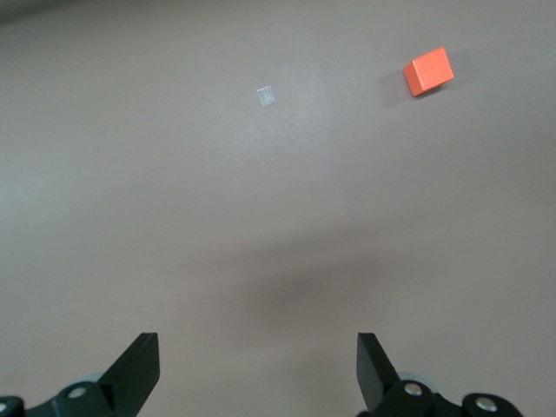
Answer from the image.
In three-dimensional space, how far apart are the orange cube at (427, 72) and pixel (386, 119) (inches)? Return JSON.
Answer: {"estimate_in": 3.6}
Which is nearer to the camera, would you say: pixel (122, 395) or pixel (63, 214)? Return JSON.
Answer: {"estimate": "pixel (122, 395)"}
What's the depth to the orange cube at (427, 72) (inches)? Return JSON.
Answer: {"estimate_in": 20.1}
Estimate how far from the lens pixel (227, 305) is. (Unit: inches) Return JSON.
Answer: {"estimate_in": 24.6}
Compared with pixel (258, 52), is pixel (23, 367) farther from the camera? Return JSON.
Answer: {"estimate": true}
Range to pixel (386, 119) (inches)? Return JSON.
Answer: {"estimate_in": 22.1}
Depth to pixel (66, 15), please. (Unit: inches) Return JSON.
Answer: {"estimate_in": 22.4}
